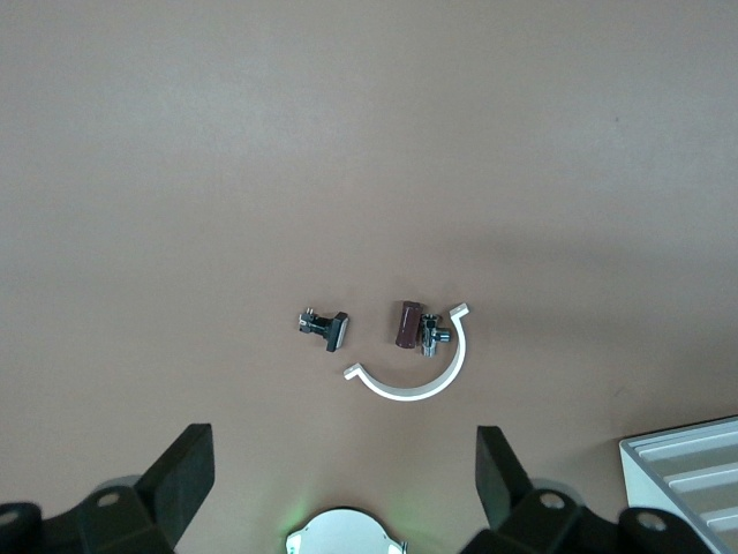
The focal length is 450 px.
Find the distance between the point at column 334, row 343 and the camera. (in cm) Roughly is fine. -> About 62 cm.
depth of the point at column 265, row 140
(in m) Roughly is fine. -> About 0.58 m.
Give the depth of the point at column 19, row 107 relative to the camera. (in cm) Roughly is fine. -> About 58 cm.
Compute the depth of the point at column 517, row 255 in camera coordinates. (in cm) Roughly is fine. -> About 61 cm.
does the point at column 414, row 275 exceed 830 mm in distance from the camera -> No.
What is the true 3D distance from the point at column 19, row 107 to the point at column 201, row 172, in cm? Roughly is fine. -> About 25 cm.
